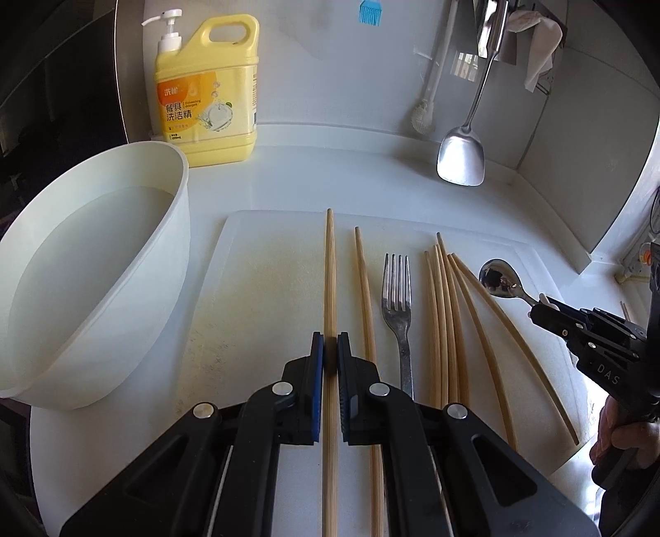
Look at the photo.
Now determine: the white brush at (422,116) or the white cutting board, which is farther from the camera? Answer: The white brush
